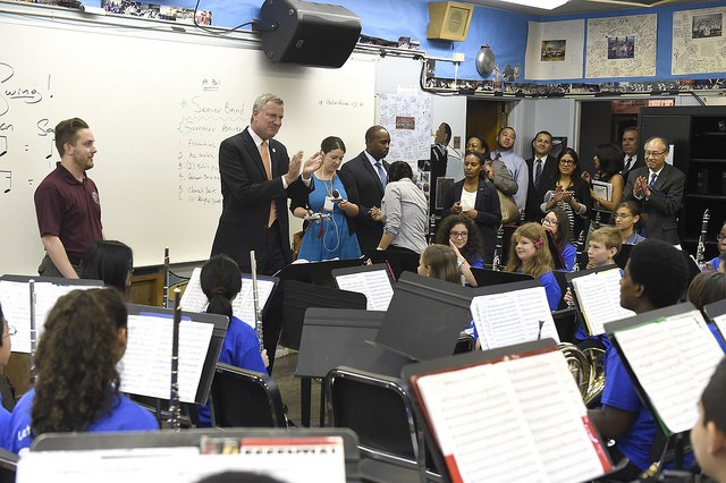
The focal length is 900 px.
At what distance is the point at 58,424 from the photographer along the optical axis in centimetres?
206

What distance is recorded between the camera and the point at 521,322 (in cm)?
366

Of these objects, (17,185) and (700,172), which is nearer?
(17,185)

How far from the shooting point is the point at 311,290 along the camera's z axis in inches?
168

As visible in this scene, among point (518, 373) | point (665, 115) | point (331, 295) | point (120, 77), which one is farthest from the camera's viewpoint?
point (665, 115)

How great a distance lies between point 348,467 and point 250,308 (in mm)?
2712

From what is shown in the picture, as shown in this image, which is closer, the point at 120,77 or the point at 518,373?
the point at 518,373

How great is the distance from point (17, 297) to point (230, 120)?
120 inches

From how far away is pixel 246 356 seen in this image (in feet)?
11.0

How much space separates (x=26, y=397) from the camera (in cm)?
225

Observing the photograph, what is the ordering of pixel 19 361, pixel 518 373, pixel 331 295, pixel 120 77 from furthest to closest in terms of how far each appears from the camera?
pixel 120 77
pixel 19 361
pixel 331 295
pixel 518 373

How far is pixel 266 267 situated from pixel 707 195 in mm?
4885

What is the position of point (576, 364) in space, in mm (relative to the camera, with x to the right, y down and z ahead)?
(901, 519, 3799)

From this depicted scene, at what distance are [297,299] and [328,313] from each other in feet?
3.33

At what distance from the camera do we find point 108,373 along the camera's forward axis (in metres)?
2.10

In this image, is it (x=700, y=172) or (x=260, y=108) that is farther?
(x=700, y=172)

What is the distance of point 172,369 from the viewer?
2758mm

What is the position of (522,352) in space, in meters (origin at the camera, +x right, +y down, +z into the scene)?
(0.37, 0.26, 2.12)

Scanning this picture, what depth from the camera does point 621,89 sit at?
370 inches

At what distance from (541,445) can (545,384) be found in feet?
0.48

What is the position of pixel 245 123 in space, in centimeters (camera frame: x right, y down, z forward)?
(-86, -87, 661)

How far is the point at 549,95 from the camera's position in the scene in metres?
9.85

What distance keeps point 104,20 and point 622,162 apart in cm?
502
